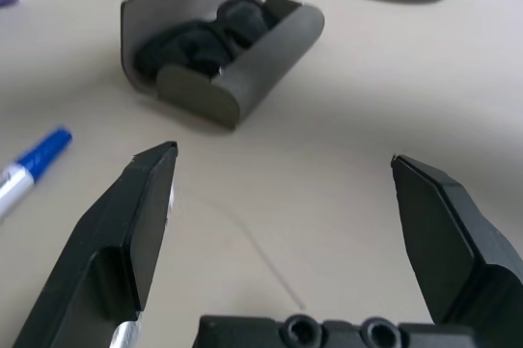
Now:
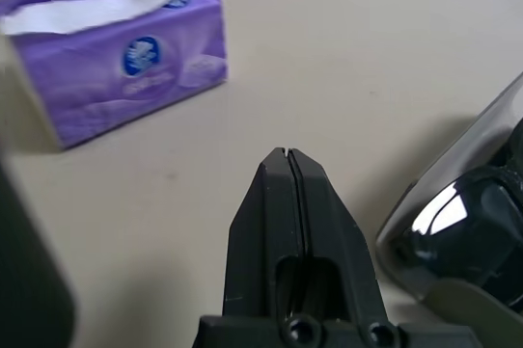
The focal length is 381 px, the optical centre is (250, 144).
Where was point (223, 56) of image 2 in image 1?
out of view
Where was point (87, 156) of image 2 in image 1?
out of view
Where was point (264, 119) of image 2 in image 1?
[51, 22]
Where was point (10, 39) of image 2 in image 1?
out of view
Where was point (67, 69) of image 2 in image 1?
out of view
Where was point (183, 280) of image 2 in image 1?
out of view
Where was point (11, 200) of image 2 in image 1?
out of view
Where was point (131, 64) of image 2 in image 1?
out of view
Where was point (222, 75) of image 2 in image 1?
out of view
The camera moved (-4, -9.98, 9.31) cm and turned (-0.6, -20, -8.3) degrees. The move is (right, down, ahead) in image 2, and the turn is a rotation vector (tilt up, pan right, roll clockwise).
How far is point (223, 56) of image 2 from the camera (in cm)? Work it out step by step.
In image 1: out of view, so can't triangulate
Depth ~ 25.9 cm
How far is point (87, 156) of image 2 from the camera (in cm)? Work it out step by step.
In image 1: out of view, so can't triangulate
Depth ~ 22.3 cm
